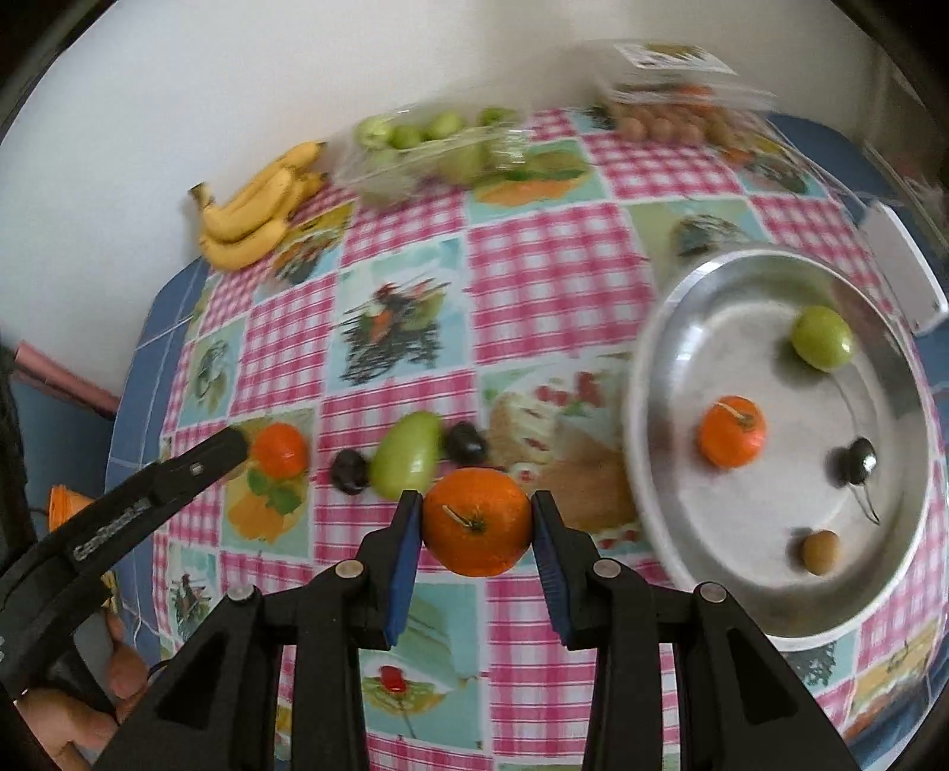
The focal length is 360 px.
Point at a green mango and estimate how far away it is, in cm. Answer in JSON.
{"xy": [410, 451], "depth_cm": 19.3}
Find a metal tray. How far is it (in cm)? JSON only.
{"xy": [716, 338], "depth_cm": 18.5}
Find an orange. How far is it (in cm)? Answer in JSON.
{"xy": [475, 515], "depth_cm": 10.7}
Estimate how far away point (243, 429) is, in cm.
28.5
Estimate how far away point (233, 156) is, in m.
0.327
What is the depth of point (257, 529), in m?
0.247
